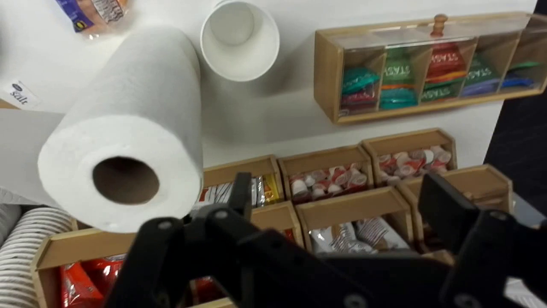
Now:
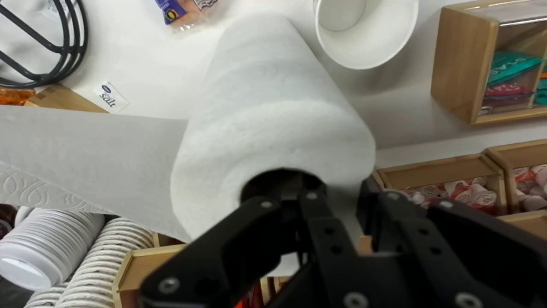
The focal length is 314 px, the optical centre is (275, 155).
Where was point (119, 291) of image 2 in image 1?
[37, 270]
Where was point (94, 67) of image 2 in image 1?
[2, 67]
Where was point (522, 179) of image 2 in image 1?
[388, 164]
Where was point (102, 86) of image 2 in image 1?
[13, 85]
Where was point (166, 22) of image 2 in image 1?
[76, 30]
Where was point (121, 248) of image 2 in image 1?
[39, 236]
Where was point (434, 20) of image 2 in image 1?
[311, 40]
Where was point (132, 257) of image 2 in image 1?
[50, 241]
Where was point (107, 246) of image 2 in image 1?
[25, 234]
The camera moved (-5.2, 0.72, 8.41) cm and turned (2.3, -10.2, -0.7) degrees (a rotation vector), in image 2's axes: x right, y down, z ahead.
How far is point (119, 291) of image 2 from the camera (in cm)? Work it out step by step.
In image 1: (37, 270)
Lens distortion: small
Corrected for the turn = (37, 270) rotated by (-2.3, 10.2, 0.7) degrees = (111, 269)
Disparity in y = 269 - 291 = -22 px
Pixels from centre = 269 - 155 = 114 px
Depth = (focal length * move down - pixels from centre * move ahead) / disparity = (314 * 0.72 - 114 * 8.41) / (-22) = (226.08 - 958.74) / (-22) = -732.66 / (-22) = 33.3 cm
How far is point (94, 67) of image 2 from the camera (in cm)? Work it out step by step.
In image 1: (2, 67)
Lens distortion: small
Corrected for the turn = (2, 67) rotated by (-2.3, 10.2, 0.7) degrees = (91, 88)
Disparity in y = 88 - 67 = 21 px
Pixels from centre = 88 - 155 = -67 px
Depth = (focal length * move down - pixels from centre * move ahead) / disparity = (314 * 0.72 - (-67) * 8.41) / 21 = (226.08 - (-563.47)) / 21 = 789.55 / 21 = 37.6 cm
